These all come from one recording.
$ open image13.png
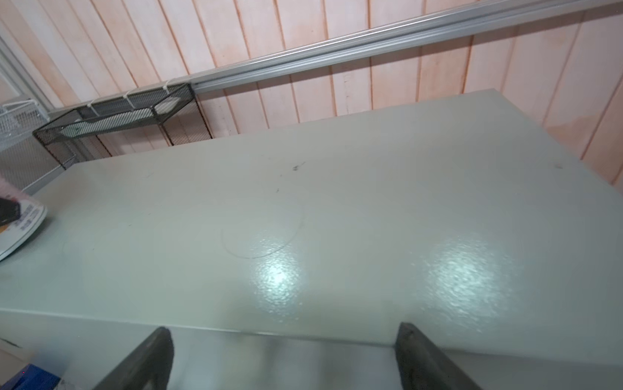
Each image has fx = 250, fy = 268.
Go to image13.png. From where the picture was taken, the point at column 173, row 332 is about 12.9 cm away.
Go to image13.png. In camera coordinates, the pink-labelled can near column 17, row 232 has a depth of 20.0 cm.
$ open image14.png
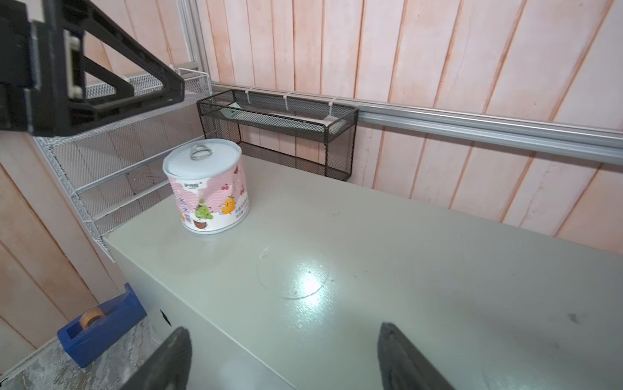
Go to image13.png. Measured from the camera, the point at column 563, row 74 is 41.4 cm away.
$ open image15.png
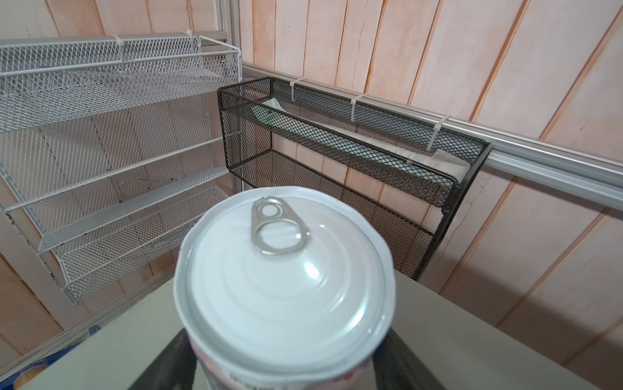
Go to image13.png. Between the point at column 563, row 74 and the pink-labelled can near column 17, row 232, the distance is 69.8 cm.
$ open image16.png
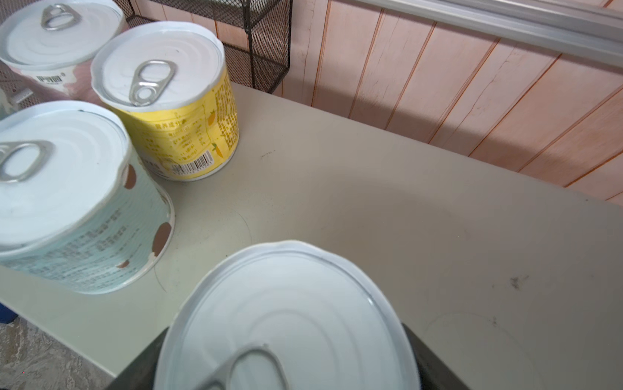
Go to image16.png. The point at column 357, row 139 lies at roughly 20.3 cm from the camera.
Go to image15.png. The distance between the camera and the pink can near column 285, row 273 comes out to 8.7 cm.
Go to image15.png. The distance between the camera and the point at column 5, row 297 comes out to 35.5 cm.
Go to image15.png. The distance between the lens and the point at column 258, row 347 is 6.7 cm.
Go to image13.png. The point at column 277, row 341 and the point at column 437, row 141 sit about 17.0 cm from each other.
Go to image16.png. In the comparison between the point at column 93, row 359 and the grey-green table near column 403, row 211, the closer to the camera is the point at column 93, row 359.
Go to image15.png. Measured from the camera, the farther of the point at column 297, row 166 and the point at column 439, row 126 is the point at column 297, row 166.
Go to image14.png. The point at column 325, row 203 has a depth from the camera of 27.7 cm.
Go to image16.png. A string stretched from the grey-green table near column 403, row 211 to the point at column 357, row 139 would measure 6.3 cm.
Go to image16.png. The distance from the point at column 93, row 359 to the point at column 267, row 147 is 15.5 cm.
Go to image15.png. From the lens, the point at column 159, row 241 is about 39.5 cm away.
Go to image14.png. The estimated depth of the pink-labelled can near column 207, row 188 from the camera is 20.9 cm.
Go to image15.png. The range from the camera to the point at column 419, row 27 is 32.2 cm.
